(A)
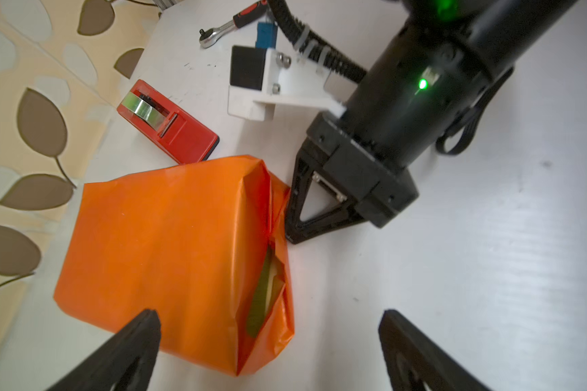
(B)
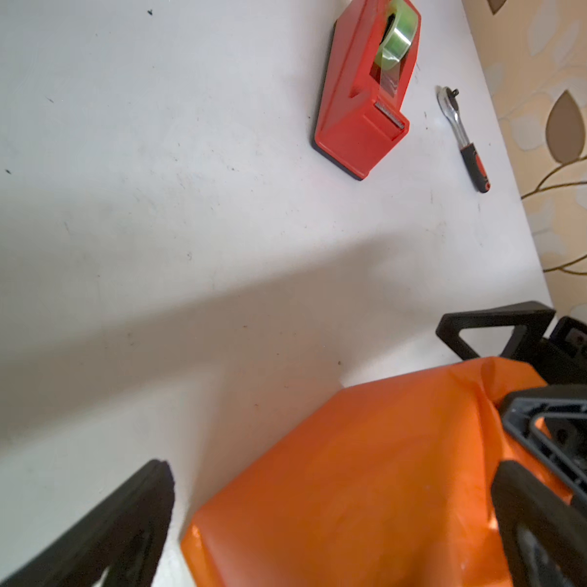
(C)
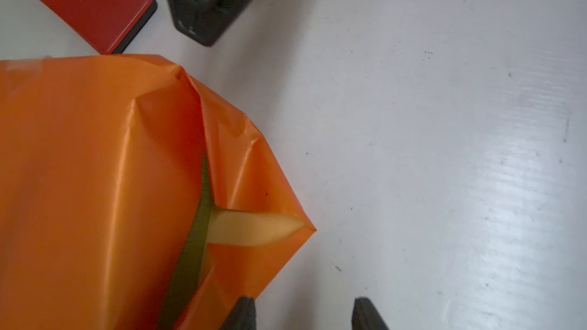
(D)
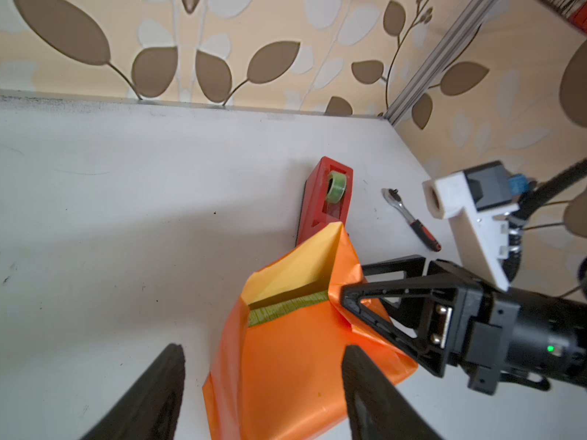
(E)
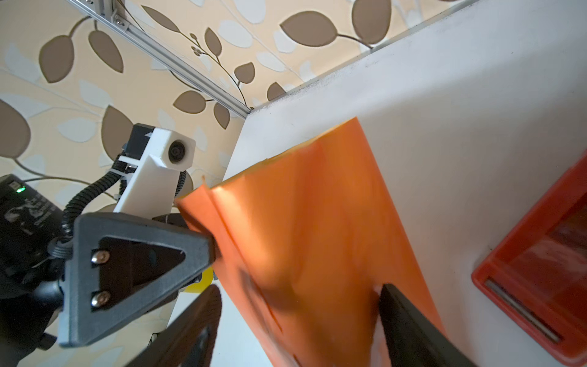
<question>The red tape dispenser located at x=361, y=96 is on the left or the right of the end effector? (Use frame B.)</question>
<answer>From what I can see, right.</answer>
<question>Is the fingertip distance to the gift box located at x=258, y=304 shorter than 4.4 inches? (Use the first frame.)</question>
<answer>yes</answer>
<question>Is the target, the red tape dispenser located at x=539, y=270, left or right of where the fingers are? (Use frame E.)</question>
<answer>Right, judging by the image.</answer>
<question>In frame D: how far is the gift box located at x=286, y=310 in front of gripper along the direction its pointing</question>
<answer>3.5 inches or so.</answer>
